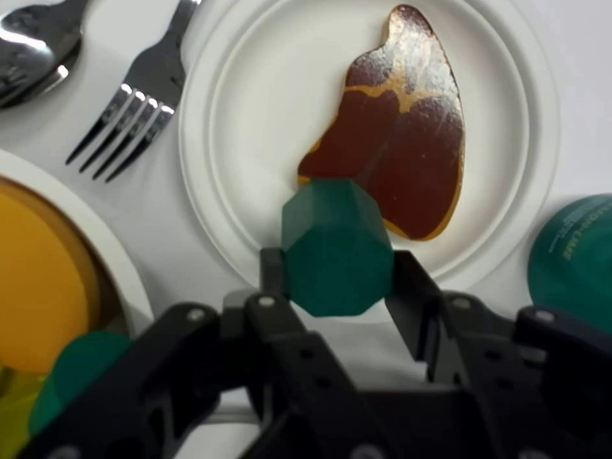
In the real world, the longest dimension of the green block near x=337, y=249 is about 51 millimeters.
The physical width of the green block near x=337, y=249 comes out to 35 millimeters.
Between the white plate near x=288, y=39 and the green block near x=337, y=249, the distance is 96 millimeters.
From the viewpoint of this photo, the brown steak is 190 millimeters away.
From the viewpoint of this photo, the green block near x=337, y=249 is 153 millimeters away.
